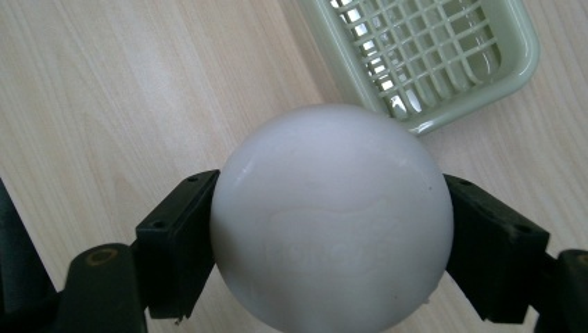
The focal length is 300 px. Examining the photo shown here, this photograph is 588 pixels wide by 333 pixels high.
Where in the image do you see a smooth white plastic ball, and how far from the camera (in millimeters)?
(332, 222), 69 millimeters

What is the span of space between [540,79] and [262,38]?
159 mm

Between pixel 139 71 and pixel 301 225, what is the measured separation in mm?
162

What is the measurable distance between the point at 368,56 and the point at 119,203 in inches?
6.73

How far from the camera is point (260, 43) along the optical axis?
175 millimetres

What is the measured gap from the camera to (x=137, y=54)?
0.179 meters

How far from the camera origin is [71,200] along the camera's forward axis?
0.188m

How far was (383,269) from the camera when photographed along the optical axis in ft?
0.231

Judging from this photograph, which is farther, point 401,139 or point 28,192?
point 28,192

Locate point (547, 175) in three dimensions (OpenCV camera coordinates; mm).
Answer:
(146, 5, 172)

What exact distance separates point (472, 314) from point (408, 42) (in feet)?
0.535

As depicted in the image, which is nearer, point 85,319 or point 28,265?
point 85,319

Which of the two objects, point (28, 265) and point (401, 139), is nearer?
point (401, 139)

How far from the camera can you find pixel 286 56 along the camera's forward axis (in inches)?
6.89

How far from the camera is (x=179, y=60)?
7.02 inches

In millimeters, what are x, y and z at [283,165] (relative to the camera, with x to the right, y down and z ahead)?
(-2, 0, 70)

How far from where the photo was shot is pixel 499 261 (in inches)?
2.58

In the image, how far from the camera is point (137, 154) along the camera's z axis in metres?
0.184
